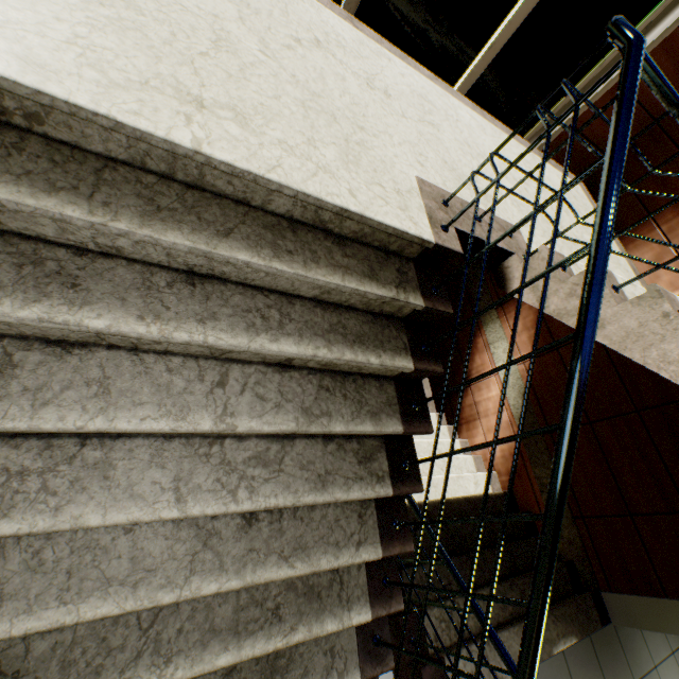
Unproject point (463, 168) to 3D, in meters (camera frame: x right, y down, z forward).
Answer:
(0.92, -1.28, 2.53)

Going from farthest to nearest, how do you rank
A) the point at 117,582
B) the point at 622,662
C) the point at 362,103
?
the point at 622,662, the point at 362,103, the point at 117,582

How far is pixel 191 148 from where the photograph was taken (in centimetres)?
122

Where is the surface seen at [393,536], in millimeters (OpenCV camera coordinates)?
(299, 1098, 1895)

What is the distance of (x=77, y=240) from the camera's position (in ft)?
3.90

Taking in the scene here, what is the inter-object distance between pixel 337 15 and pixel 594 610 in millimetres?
6140

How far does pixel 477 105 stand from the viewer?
3.75m

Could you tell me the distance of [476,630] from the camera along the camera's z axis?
3031mm

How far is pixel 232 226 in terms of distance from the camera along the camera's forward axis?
4.55 ft

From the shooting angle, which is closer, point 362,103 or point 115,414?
point 115,414

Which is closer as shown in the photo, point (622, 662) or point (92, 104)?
point (92, 104)

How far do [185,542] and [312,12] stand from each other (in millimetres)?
3342

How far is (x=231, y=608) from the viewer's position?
154 centimetres

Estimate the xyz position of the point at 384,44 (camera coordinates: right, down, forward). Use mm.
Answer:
(387, -2536, 2914)

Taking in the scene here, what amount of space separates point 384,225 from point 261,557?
5.39 feet

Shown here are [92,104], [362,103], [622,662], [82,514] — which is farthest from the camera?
[622,662]

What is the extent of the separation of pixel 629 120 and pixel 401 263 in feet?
3.37

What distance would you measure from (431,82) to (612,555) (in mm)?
5265

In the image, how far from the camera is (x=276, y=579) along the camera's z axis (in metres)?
1.52

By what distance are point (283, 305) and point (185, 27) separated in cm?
133

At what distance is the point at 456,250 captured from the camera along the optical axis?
1896 millimetres

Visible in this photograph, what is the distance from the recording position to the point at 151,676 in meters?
1.32

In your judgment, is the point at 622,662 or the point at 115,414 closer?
the point at 115,414
